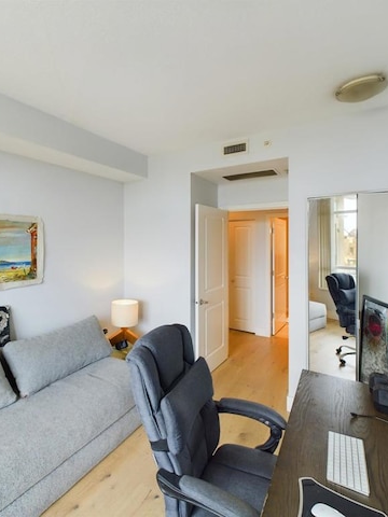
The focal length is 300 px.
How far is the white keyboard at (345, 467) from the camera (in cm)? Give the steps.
Opposite edges: (328, 431), (368, 495)
True size: about 26.4 cm
Apparent size = sqrt((368 - 328)^2 + (495 - 431)^2) = 75 px
Distance from the camera = focal length * true size / apparent size = 300 * 26.4 / 75 = 105.6 cm
